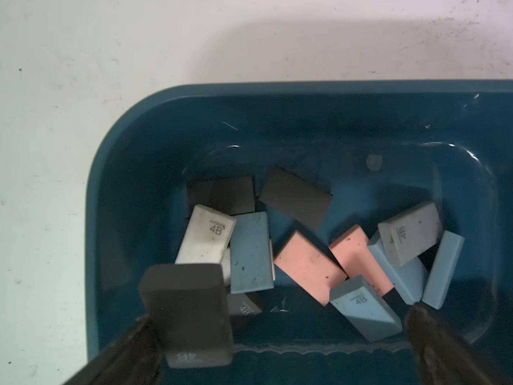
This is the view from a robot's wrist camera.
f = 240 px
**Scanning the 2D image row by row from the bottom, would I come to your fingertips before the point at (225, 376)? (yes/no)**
no

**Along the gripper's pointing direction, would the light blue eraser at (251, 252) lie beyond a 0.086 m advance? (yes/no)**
no

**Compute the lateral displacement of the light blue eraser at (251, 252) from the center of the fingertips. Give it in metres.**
left 0.024 m

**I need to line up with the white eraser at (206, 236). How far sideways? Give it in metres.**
left 0.049 m

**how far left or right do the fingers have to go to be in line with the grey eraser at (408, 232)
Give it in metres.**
right 0.073 m

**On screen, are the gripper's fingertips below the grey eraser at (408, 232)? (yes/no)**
yes

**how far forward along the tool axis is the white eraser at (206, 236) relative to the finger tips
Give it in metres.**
0.050 m

